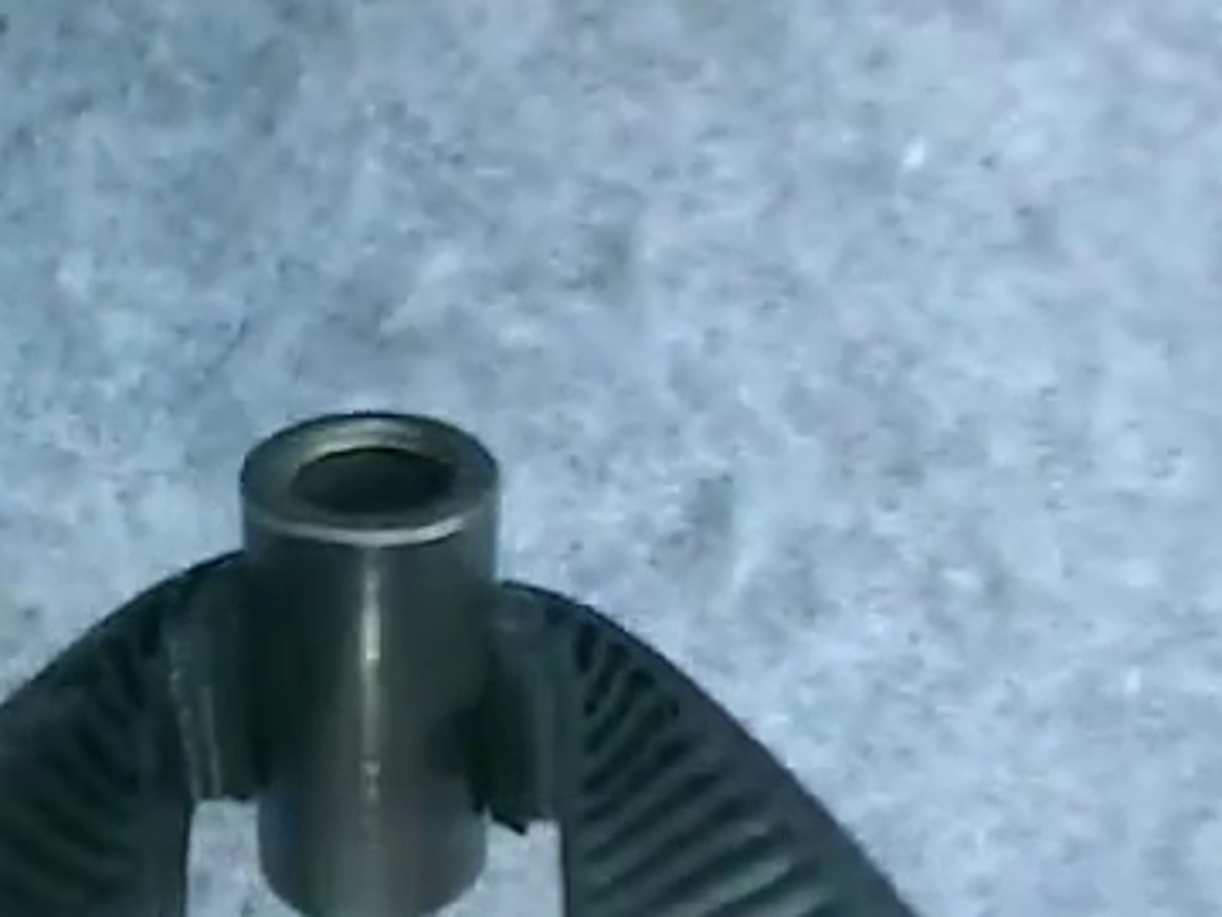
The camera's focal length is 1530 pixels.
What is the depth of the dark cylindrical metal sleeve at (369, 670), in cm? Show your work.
Real size ~ 1.7 cm
Edge pixels: (252, 670), (487, 670)
Size in the image = 487 - 252 = 235 px
Depth = focal length * real size / size in the image = 1530 * 1.7 / 235 = 11.1 cm
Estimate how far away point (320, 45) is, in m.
0.14
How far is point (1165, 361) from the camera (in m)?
0.15
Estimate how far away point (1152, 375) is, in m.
0.15
